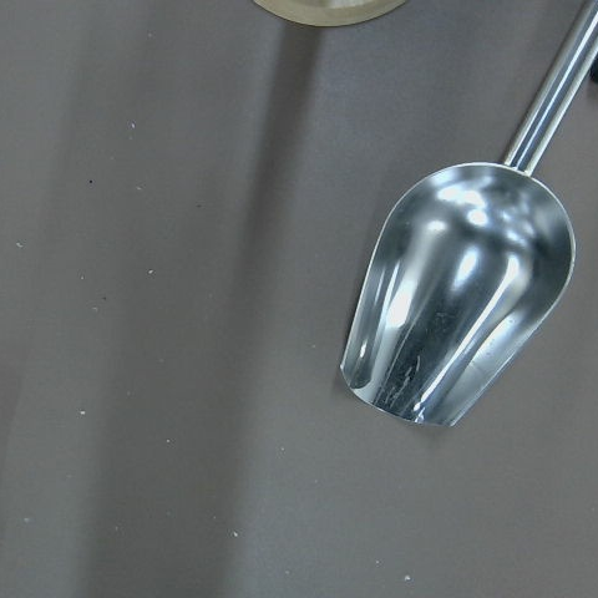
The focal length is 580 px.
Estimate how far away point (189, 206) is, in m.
0.354
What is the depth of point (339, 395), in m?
0.344
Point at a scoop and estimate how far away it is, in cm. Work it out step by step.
Location: (459, 293)
Endpoints: (449, 167), (574, 264)
Size in the image = √((574 − 449)² + (264 − 167)²) = 158 px
Physical size ≈ 8.2 cm
Distance from the camera = focal length × physical size ÷ size in the image = 580 × 8.2 ÷ 158 = 30.1 cm
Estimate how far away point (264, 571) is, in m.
0.343
